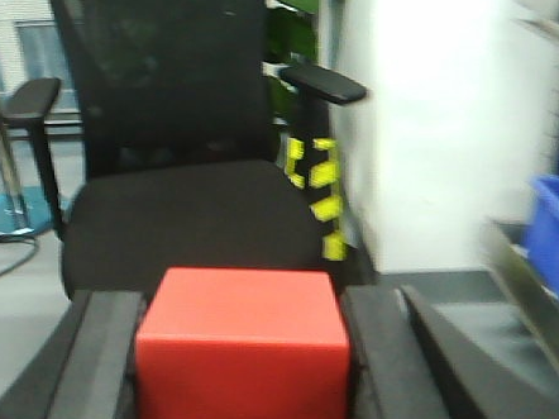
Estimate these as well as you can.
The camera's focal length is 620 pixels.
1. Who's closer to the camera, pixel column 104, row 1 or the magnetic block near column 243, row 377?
The magnetic block near column 243, row 377 is closer to the camera.
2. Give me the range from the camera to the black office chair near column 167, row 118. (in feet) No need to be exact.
It's roughly 4 feet from the lens.
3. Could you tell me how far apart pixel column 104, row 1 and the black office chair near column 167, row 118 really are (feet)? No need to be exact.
It comes to 1 foot.
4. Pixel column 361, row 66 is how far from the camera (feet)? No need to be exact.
Around 5 feet.
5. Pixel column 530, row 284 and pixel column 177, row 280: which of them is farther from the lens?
I'd go with pixel column 530, row 284.
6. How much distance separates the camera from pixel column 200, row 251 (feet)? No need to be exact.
About 4 feet from the camera.
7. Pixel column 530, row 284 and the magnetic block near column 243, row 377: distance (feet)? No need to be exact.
It comes to 4 feet.
